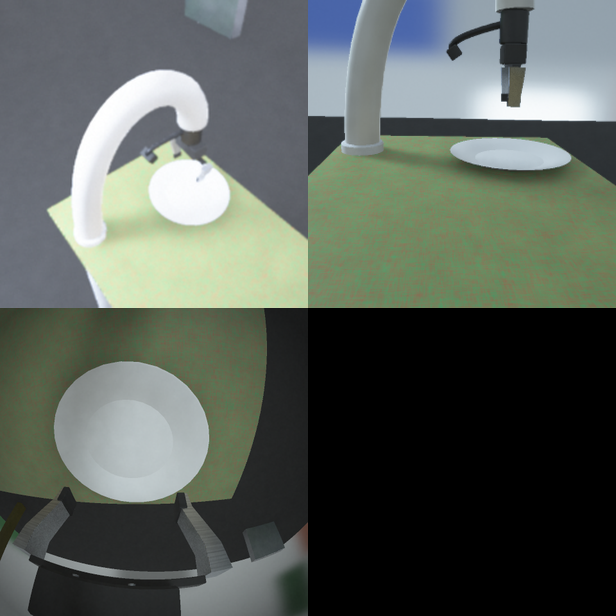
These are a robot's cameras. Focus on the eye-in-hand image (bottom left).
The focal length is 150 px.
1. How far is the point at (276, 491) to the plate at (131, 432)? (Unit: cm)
197 cm
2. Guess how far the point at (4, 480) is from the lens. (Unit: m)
0.30 m
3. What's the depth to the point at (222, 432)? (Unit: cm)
21 cm
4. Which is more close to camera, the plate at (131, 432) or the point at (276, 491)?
the plate at (131, 432)
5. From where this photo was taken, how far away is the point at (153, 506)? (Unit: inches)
56 in
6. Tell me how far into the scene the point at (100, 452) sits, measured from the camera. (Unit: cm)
23 cm
